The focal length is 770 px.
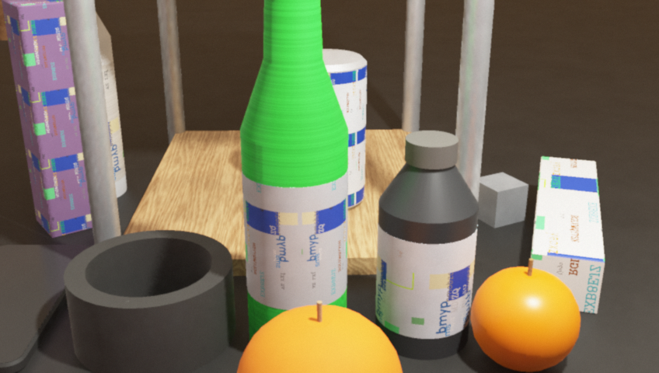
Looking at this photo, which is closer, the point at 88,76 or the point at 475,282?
the point at 88,76

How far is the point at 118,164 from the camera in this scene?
26.78 inches

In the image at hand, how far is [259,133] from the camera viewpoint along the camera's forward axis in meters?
0.402

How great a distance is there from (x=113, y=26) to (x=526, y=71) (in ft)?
2.565

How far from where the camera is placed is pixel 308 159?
1.315 ft

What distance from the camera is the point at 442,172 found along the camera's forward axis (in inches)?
16.89

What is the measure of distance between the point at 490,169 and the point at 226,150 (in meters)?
0.262

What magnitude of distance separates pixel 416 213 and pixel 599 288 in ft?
0.508

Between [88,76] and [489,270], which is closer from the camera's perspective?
[88,76]

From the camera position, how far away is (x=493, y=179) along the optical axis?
639 mm

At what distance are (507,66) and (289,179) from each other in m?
0.821

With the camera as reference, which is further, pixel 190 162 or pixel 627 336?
pixel 190 162

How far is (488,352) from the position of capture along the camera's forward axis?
0.437 meters

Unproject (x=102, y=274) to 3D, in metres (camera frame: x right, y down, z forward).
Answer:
(-0.144, 0.056, 0.487)

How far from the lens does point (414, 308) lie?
0.445 metres

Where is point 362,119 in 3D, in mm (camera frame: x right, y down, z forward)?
(26, -53, 605)

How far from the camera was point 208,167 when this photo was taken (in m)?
0.718
